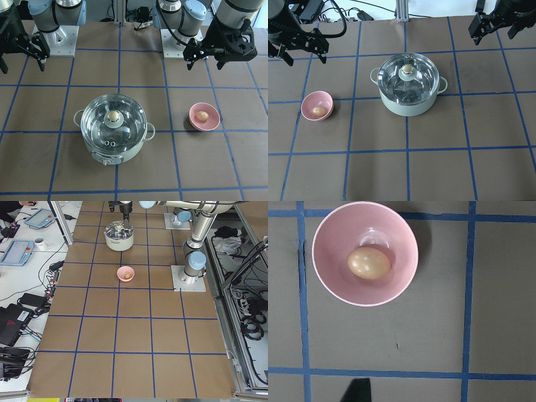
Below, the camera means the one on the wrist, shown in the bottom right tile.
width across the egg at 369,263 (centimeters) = 5.7
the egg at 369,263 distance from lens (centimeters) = 46.3
